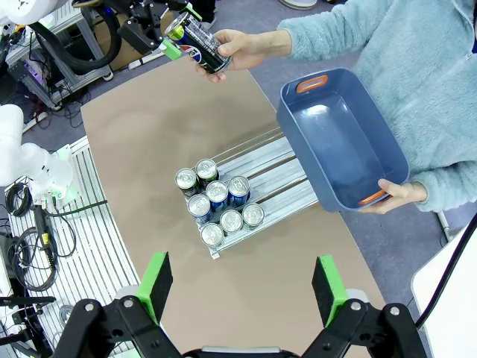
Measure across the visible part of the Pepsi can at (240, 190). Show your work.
Physical size ≈ 4.6 cm
Edge pixels: (229, 192), (249, 190)
Size in the image = sqrt((249 - 229)^2 + (192 - 190)^2) = 20 px
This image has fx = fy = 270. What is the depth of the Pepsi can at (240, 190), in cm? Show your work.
Depth = focal length * physical size / size in the image = 270 * 4.6 / 20 = 62.1 cm
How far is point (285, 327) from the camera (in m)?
0.66
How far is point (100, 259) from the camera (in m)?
0.82
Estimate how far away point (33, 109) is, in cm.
177.6
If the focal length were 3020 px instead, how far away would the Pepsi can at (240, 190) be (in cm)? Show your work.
Depth = focal length * physical size / size in the image = 3020 * 4.6 / 20 = 694.6 cm
